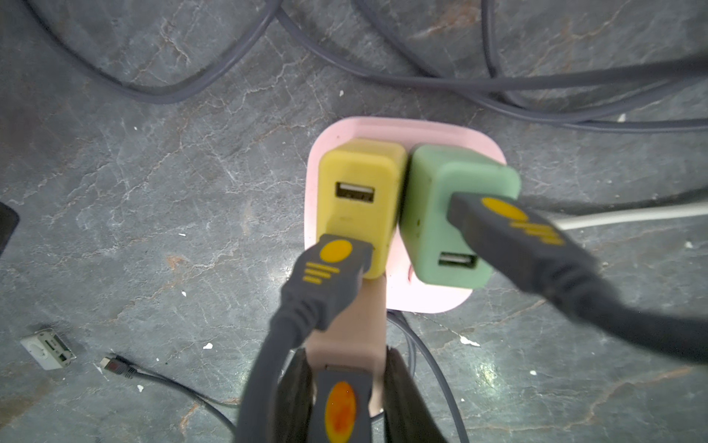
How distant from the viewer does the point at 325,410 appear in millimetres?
65

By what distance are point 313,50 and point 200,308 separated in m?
0.203

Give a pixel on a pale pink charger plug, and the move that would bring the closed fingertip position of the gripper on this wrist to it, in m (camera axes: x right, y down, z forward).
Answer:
[344,326], offset (-0.001, -0.019, -0.015)

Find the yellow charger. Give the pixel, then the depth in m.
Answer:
(360, 199), 0.080 m

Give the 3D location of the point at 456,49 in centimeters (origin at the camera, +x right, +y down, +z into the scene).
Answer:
(5.5, -8.0, 12.3)

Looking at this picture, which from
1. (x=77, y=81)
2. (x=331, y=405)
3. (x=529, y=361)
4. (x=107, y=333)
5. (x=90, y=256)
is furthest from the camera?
(x=107, y=333)

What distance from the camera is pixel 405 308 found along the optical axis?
0.146 meters

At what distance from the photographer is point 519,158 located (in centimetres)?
13.7

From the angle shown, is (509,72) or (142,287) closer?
(509,72)

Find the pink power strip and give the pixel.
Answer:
[398, 126]

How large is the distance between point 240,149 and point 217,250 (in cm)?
7.6

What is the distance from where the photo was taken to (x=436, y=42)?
0.405ft

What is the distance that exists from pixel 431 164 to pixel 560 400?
23.0 cm

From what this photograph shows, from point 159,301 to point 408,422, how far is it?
23.5cm

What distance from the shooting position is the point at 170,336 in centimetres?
22.8

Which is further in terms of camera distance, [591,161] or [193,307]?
[193,307]

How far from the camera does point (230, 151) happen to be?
0.158 m

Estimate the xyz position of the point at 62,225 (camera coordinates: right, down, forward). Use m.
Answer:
(-0.229, 0.003, 0.199)

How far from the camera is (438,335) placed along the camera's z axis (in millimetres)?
186

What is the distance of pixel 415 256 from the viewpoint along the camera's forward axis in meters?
0.090
